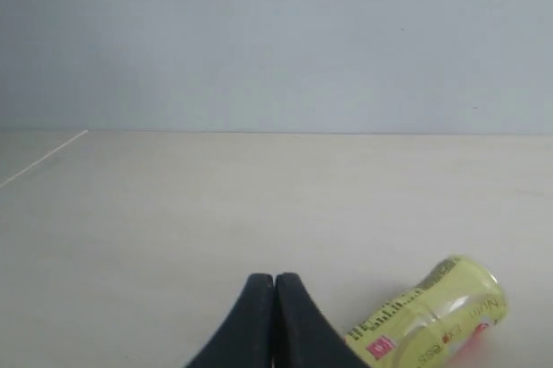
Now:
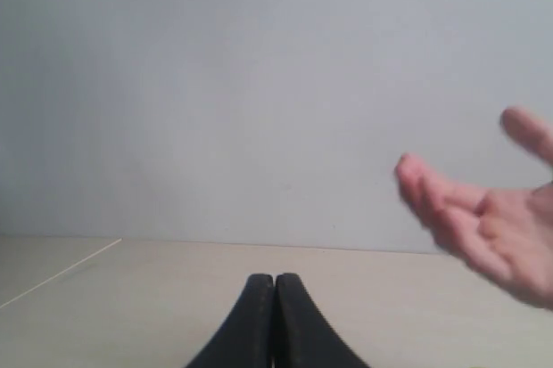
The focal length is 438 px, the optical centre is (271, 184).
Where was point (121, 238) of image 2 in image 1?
[87, 129]
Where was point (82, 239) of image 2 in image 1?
[45, 132]
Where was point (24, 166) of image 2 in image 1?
out of view
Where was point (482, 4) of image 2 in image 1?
out of view
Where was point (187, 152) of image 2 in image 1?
[145, 31]
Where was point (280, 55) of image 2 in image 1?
out of view
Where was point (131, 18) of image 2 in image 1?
out of view
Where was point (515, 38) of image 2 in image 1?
out of view
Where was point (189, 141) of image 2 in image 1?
[145, 16]
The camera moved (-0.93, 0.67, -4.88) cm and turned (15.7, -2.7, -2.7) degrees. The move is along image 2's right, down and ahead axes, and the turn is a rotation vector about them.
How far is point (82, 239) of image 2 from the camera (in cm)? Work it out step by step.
In image 1: (45, 132)
Lens distortion: small
Without the rotation = (45, 132) rotated by (-15.7, 2.7, 2.7) degrees = (70, 243)
Disparity in x = 70 - 82 = -12 px
Pixels from centre = 70 - 271 = -201 px
Depth = (focal length * move right - pixels from centre * move ahead) / disparity = (438 * (-0.93) - (-201) * (-4.88)) / (-12) = (-407.34 - 980.88) / (-12) = -1388.22 / (-12) = 115.7 cm
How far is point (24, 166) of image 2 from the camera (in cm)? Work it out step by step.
In image 1: out of view, so can't triangulate
Depth ≈ 118.6 cm
